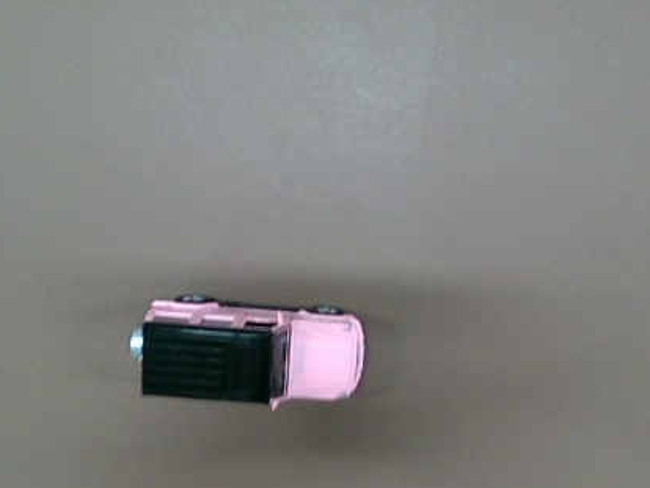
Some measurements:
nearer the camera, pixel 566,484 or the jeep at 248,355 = jeep at 248,355
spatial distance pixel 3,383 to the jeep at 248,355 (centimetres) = 17
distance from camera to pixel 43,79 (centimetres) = 36
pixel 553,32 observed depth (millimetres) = 353
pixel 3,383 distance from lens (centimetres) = 38
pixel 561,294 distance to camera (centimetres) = 37
